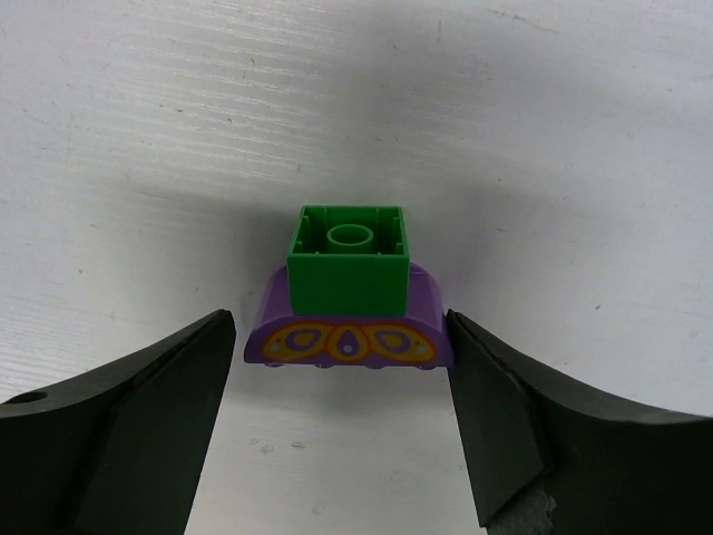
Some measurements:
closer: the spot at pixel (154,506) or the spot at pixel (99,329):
spot at pixel (154,506)
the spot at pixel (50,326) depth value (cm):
17
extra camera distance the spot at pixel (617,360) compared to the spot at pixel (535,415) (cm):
9
